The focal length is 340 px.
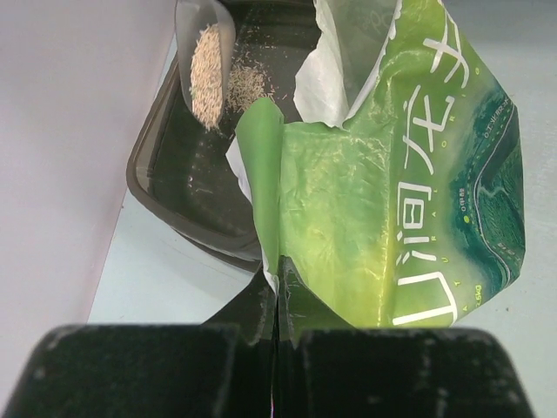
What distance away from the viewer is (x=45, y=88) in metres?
0.437

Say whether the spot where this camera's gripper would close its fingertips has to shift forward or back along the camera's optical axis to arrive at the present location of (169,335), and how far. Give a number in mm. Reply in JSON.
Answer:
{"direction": "back", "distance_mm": 115}

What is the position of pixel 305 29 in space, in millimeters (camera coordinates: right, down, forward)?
(29, -230, 425)

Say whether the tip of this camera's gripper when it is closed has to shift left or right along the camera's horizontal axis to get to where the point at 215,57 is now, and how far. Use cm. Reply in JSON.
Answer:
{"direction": "left", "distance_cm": 6.1}

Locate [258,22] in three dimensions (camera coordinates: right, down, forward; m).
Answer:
(-0.032, -0.256, 0.457)

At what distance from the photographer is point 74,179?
0.506m

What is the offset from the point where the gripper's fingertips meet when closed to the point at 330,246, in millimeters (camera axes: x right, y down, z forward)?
(25, -1, 11)

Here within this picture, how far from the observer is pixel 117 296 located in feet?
1.820

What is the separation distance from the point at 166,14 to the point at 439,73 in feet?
1.677

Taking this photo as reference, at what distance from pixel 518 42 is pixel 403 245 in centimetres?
27.7

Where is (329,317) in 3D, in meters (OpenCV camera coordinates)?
(0.011, 0.025, 0.081)

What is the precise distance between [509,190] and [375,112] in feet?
0.476

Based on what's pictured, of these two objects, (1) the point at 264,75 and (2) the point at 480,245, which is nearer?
(2) the point at 480,245

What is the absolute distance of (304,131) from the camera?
160 mm

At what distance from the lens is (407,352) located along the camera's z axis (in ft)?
0.107

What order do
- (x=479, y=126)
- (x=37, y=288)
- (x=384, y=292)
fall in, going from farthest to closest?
(x=37, y=288), (x=479, y=126), (x=384, y=292)

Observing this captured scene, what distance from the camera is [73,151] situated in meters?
0.491

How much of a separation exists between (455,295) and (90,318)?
1.963 ft

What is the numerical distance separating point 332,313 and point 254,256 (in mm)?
251

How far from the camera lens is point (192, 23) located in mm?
316

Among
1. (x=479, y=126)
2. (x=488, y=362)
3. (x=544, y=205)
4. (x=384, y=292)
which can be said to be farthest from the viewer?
(x=544, y=205)

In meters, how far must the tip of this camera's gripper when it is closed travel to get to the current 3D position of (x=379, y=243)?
0.053

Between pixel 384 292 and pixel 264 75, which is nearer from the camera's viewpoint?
pixel 384 292

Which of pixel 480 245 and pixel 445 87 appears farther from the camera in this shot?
pixel 480 245

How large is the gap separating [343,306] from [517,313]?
23.4 centimetres

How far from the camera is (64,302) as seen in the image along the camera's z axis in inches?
21.96

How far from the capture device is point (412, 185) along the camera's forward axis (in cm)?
18.6
